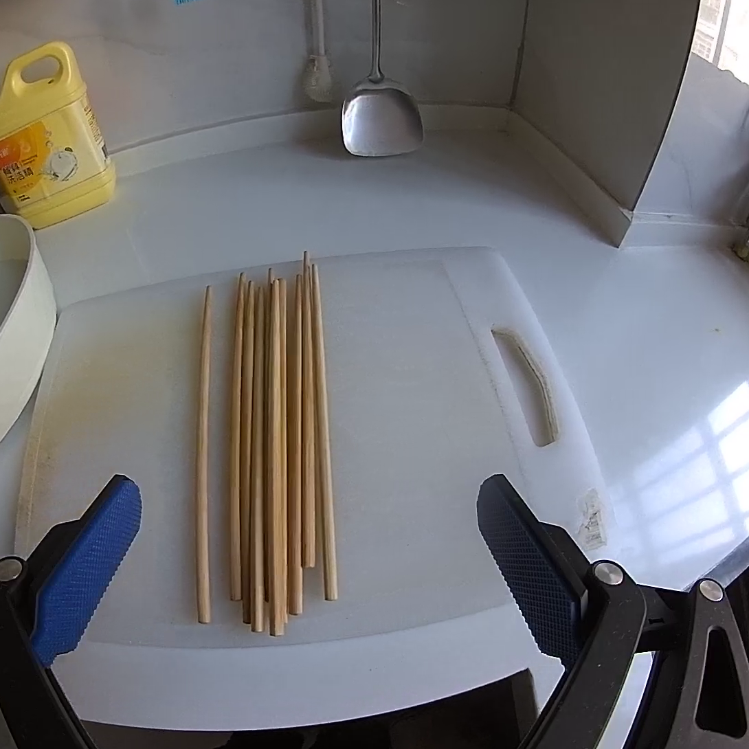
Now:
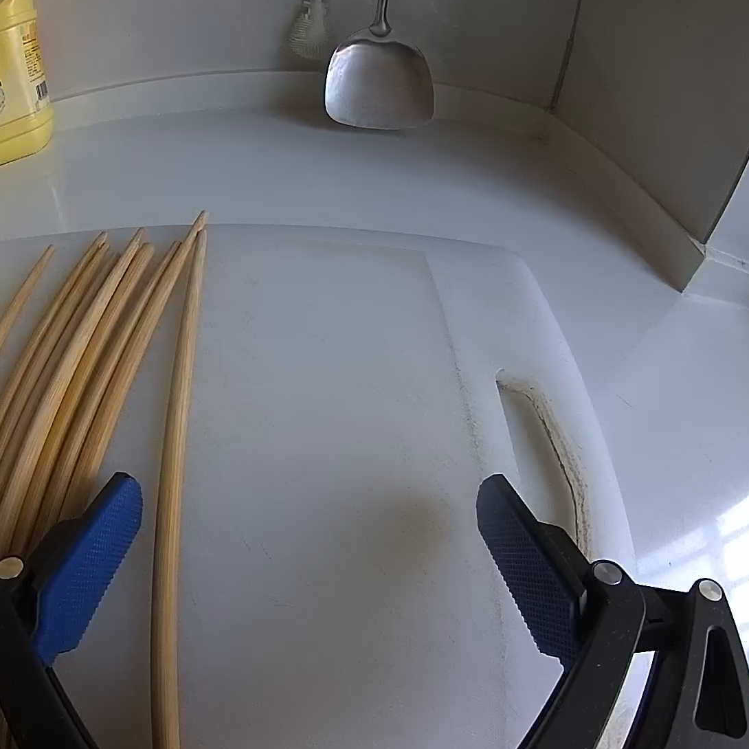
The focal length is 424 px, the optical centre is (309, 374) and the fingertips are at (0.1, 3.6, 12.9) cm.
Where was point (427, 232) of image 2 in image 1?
[438, 242]
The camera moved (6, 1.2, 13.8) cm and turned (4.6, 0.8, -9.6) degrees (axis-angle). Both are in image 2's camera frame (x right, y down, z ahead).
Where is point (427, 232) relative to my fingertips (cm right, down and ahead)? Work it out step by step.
In image 1: (438, 242)
Lens distortion: small
Corrected for the turn = (438, 242) rotated by (-4.6, -0.8, 9.6) degrees = (446, 301)
Shift in y = 301 − 232 = 69 px
Pixels from centre = 301 − 374 = -73 px
Depth = (focal length × move down − pixels from centre × move ahead) / shift = (424 × 1.2 − (-73) × 13.8) / 69 = (508.8 − (-1007.4)) / 69 = 1516.2 / 69 = 22.0 cm
Right of the camera ≈ 6.5 cm
Down from the camera ≈ -7.9 cm
From the fingertips = (right, down, depth) − fingertips = (6.5, -7.9, 22.0) − (0.1, 3.6, 12.9) = (6.4, -11.5, 9.1) cm
If I closed now, would that point be between the fingertips? no
